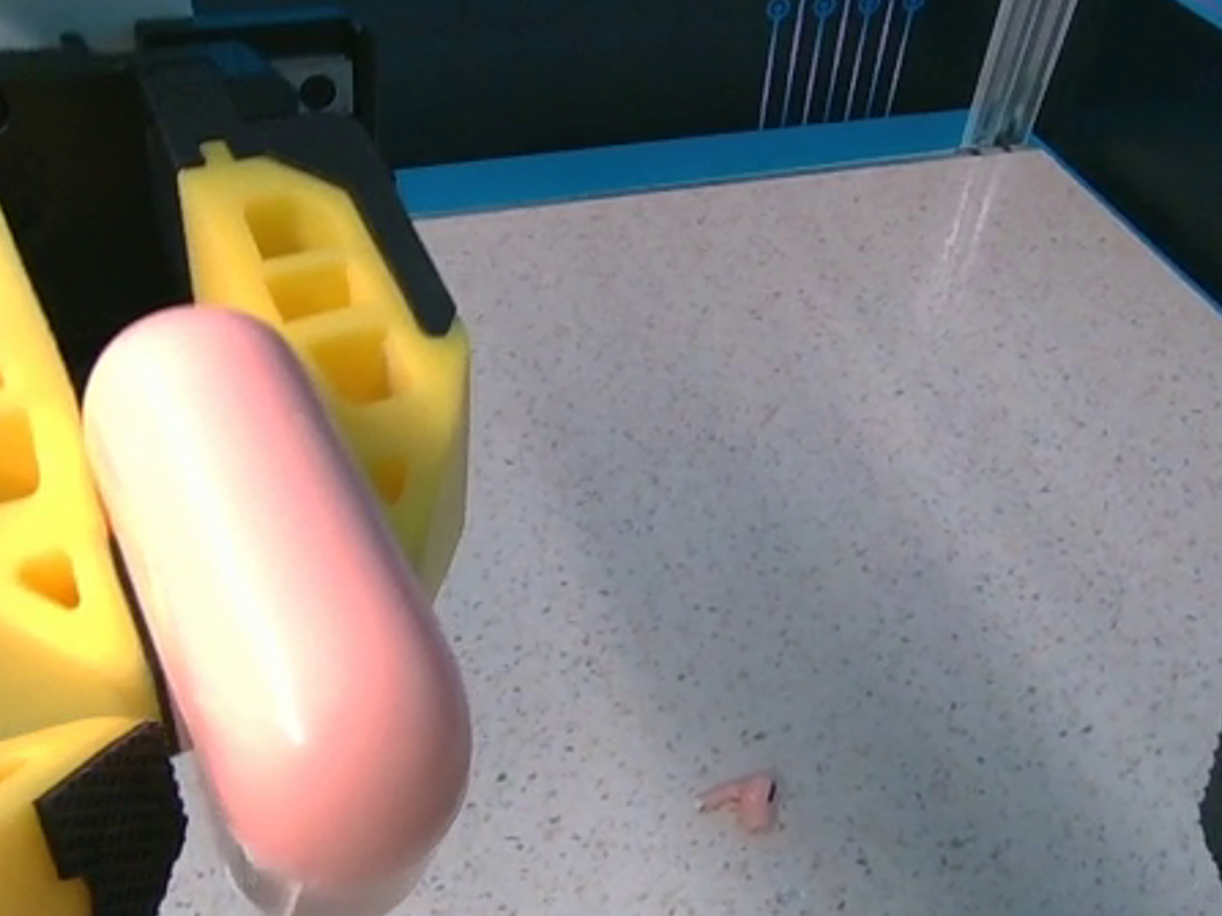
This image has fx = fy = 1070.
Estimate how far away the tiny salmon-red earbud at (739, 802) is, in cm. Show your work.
Actual size: about 2.9 cm
Edge pixels: (701, 802), (777, 802)
Apparent size = 777 - 701 = 76 px
Distance = focal length * actual size / apparent size = 1070 * 2.9 / 76 = 40.8 cm
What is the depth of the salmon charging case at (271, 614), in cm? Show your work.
Actual size: about 2.2 cm
Edge pixels: (156, 658), (407, 563)
Apparent size = sqrt((407 - 156)^2 + (658 - 563)^2) = 268 px
Distance = focal length * actual size / apparent size = 1070 * 2.2 / 268 = 8.8 cm
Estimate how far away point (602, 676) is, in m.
0.453
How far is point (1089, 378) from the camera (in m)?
0.628
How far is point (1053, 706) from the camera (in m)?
0.462
